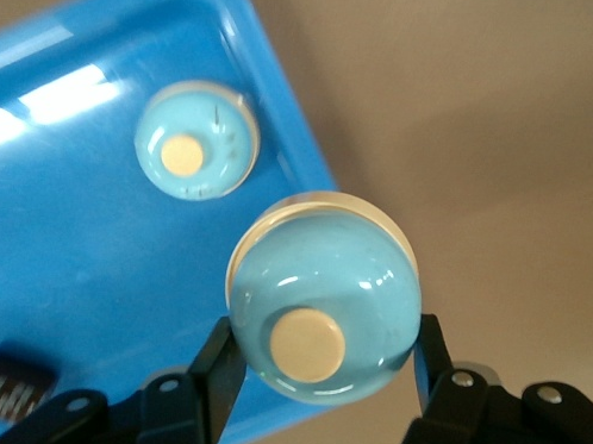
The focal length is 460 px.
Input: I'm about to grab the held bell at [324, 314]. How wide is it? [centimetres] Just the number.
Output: 5.3
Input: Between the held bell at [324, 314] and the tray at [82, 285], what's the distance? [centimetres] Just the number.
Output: 22.7
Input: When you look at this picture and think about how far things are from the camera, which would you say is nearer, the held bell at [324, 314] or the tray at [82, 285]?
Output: held bell
